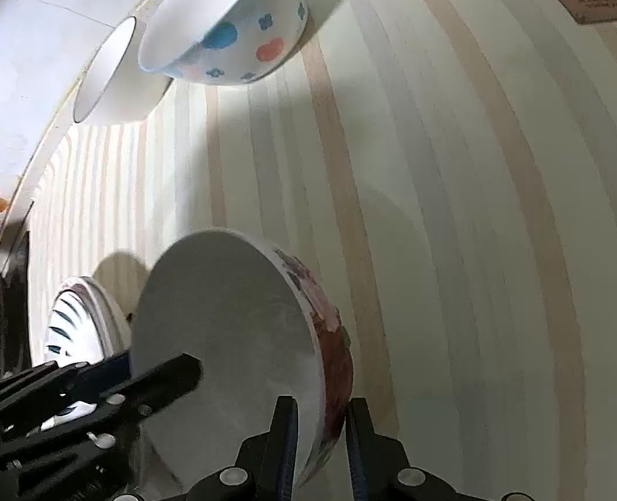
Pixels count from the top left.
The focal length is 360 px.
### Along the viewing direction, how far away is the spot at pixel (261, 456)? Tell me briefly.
About 80 mm.

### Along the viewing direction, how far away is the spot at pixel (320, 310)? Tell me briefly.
About 109 mm.

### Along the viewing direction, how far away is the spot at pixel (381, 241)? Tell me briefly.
About 159 mm.

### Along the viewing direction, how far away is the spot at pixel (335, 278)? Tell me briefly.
About 169 mm.

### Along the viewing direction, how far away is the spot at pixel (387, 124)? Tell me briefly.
About 165 mm.

